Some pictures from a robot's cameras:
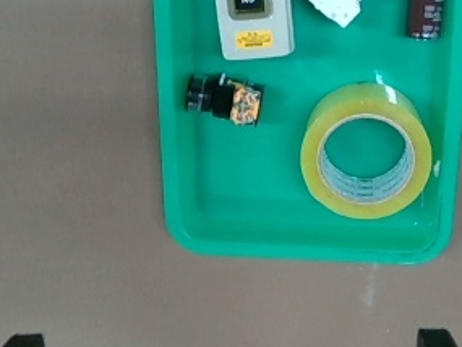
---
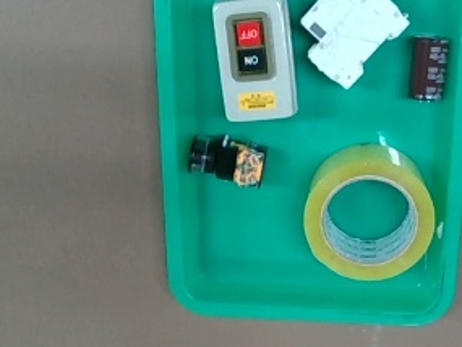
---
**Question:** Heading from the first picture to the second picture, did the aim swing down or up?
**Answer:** up

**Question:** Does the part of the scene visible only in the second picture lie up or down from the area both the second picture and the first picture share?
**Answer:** up

